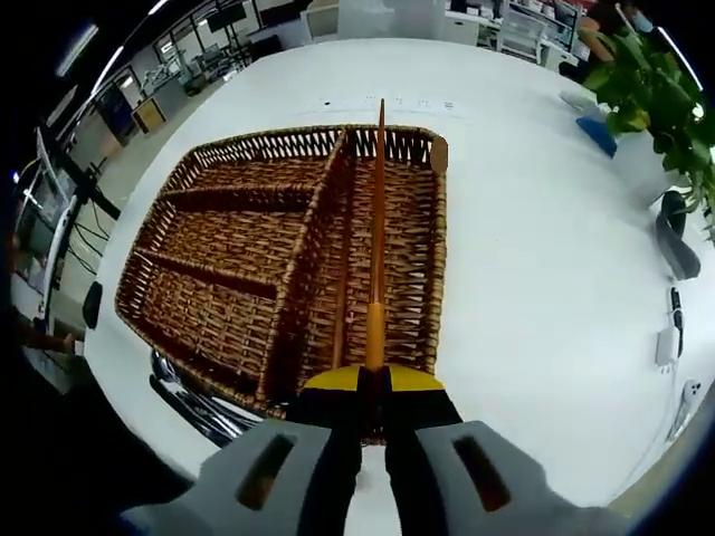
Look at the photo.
Question: Say how far pixel [364, 374] is from the brown wicker tray at [279, 264]. (in inches)
Answer: 5.4

Question: Camera-to-brown wicker tray at [279, 264] range? (in inches)
Answer: 7.9

Question: Tell me how far it is between pixel [390, 381] and pixel [398, 117]. (in inches)
Answer: 12.7

Question: I want the one farther from the camera, pixel [364, 374] or pixel [207, 376].
Answer: pixel [207, 376]

Question: Find the real distance, not the image one, between pixel [207, 376] and pixel [207, 176]. (in inches)
Answer: 11.3

Question: Looking at this photo, would you say pixel [390, 381] is nearer to the camera than pixel [207, 176]? True or false?
Answer: True

Question: What is the true 3D distance from pixel [561, 313] to pixel [432, 392]? (in inches)
Answer: 6.9

Question: Is pixel [432, 392] nearer to the point the photo was taken from than pixel [561, 313]? True or false?
Answer: True

